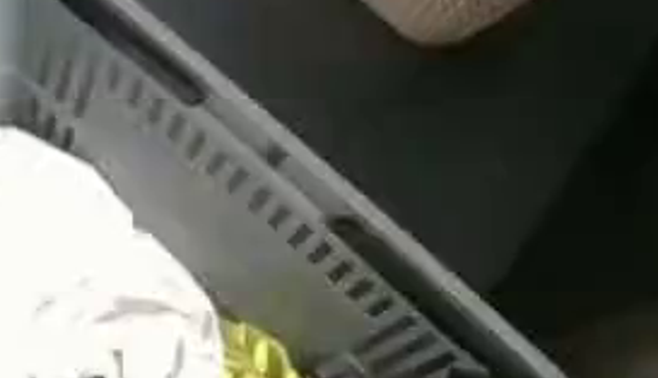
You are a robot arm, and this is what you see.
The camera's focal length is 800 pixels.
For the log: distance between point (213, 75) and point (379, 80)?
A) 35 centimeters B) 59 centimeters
A
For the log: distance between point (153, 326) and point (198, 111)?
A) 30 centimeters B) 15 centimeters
B
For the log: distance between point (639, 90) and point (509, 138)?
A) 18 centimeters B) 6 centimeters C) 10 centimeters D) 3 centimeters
A
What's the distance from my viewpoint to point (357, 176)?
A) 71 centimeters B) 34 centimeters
A
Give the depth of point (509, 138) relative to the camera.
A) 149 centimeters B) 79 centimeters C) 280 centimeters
B
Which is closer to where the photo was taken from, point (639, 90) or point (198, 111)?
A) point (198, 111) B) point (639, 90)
A
